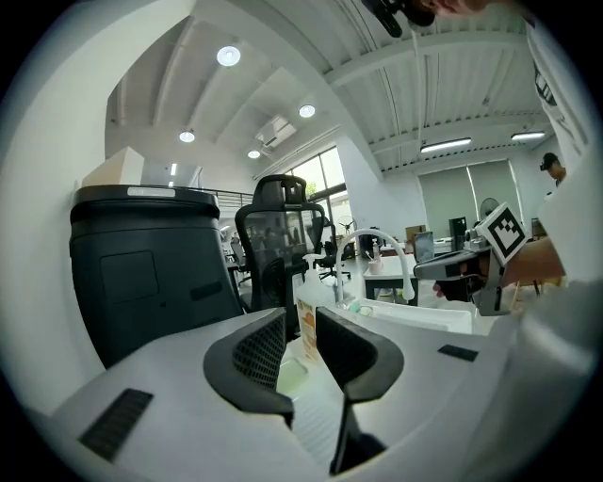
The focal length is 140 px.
Who's closer to the camera, the point at column 209, row 199 or the point at column 373, row 176?
the point at column 209, row 199

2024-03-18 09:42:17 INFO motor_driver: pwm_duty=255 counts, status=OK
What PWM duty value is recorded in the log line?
255 counts

Is it the point at column 350, row 136 or the point at column 184, row 312 that's closer to the camera?
the point at column 184, row 312

i need the depth for the bottle near column 308, row 292
about 0.34 metres

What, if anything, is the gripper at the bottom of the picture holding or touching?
Nothing that can be clearly seen

How long would a straight line from the bottle near column 308, row 292 to the point at column 258, row 190 be?
about 0.55 metres

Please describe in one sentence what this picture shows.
A fisheye view from a gripper shows a bright, white-walled indoor workspace with a black office chair, a large black container, tables and a person wearing a cap in the background.

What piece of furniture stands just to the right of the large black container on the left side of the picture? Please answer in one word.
Chair

